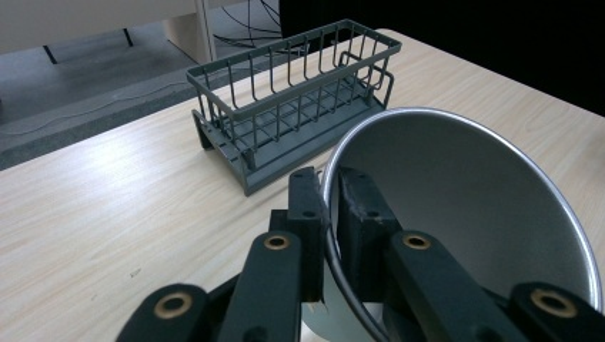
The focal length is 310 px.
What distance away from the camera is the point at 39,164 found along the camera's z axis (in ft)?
1.116

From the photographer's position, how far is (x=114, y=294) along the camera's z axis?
247 millimetres

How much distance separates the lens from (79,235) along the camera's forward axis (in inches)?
11.08

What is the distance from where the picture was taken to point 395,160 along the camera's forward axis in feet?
0.552

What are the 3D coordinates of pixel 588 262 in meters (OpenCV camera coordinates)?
(0.091, 0.029, 0.098)

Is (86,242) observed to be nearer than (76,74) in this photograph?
Yes

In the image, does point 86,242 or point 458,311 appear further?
point 86,242

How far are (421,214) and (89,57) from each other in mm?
2186

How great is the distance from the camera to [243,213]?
310 mm

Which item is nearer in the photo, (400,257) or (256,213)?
(400,257)

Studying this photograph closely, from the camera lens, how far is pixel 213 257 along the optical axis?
0.275 meters

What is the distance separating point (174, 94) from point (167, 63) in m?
0.353

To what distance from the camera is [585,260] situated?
9.9 centimetres

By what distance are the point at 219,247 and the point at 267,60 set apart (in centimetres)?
172.8

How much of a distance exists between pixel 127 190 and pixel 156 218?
53 millimetres

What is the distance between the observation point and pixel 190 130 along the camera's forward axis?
39.3cm

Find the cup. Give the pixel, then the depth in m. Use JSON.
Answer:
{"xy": [471, 207], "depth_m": 0.166}

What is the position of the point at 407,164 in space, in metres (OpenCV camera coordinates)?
(0.058, -0.004, 0.170)
